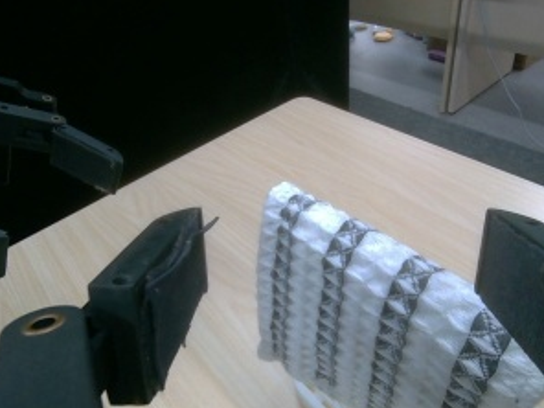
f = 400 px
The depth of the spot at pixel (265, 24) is 1.40 m.
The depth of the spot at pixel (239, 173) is 0.56 m.
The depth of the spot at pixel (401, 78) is 2.09 m.
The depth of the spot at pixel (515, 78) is 1.91 m.
